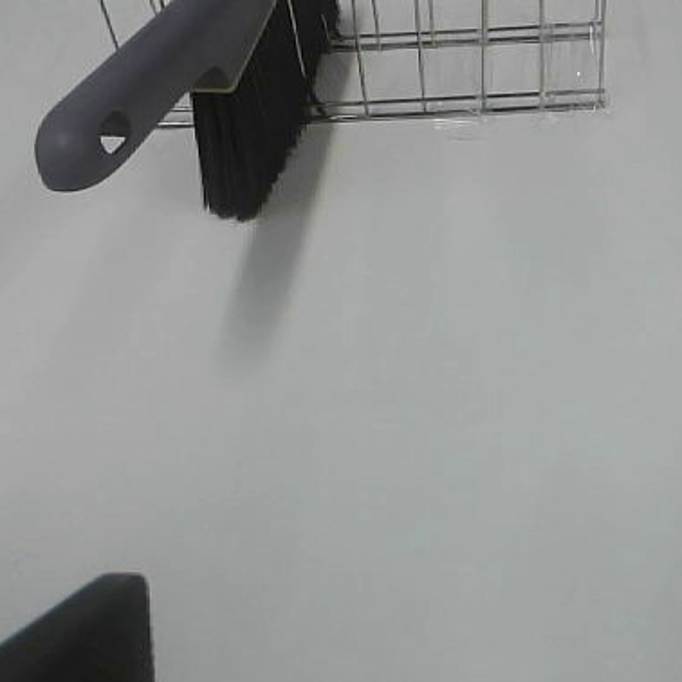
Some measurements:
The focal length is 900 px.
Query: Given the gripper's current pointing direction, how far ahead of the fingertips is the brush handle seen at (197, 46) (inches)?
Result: 13.8 inches
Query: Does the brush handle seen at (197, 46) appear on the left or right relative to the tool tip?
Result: left
